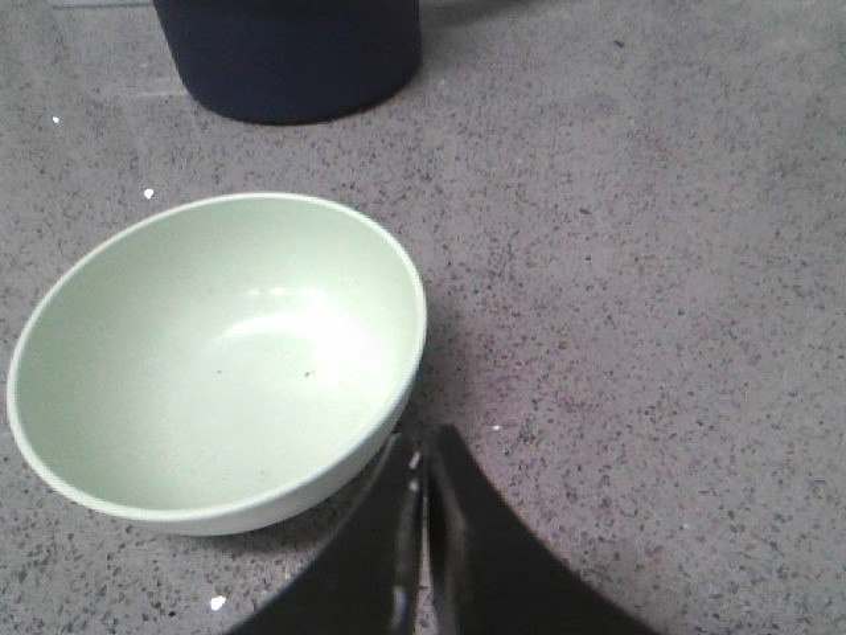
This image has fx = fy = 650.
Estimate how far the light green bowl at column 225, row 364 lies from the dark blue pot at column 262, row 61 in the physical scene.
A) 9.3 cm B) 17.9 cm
B
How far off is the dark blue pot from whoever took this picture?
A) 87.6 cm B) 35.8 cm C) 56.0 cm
B
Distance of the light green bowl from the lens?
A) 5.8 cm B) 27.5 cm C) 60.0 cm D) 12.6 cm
B
